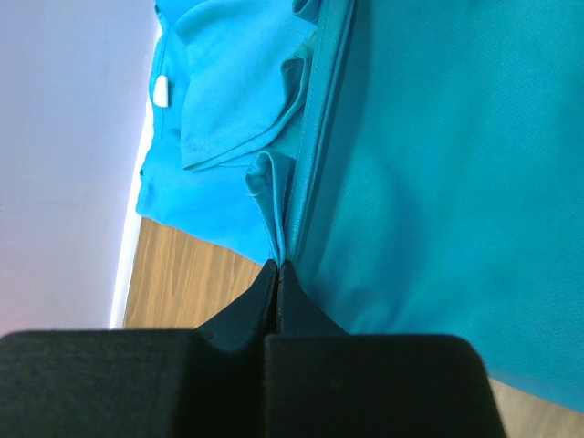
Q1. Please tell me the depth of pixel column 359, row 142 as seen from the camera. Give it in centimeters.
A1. about 17.7 centimeters

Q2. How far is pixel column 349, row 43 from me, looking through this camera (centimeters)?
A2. about 17.2 centimeters

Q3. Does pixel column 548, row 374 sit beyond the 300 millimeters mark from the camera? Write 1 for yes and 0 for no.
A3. 0

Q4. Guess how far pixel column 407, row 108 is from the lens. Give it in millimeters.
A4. about 169 millimeters

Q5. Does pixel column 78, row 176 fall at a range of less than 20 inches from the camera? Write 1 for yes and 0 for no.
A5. 1

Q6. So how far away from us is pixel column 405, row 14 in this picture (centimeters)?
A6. about 16.4 centimeters

